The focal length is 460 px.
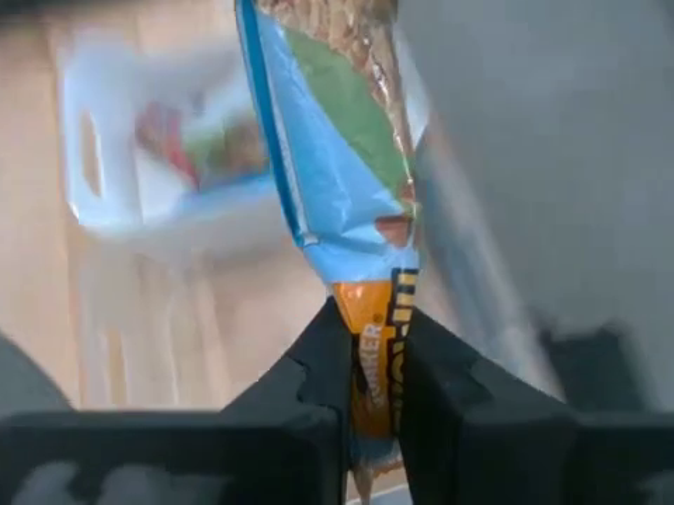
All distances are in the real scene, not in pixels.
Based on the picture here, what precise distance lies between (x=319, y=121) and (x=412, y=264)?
35 mm

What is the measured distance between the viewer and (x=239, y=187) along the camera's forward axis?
0.31 metres

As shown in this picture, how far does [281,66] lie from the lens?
94mm

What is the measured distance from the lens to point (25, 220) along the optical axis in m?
0.33

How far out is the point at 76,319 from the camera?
0.30m

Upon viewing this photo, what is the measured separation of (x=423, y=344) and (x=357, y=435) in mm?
24

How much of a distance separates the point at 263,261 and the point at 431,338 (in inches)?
8.97

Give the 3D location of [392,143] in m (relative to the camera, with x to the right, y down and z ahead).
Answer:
(0.011, -0.023, 0.094)

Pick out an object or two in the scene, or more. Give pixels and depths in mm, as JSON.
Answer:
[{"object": "blue granola bar", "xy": [347, 155], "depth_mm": 93}]

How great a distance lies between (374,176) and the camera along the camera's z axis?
0.09 meters

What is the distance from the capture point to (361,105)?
93 mm

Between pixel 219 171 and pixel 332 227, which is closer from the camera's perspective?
pixel 332 227

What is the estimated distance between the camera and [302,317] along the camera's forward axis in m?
0.29

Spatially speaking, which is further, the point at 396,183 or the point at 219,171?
the point at 219,171

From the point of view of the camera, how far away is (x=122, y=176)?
0.974ft

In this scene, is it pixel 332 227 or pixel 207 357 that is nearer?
pixel 332 227

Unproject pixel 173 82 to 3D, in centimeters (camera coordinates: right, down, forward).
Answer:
(-11.2, -11.6, 30.2)

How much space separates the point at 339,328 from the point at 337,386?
0.02 metres
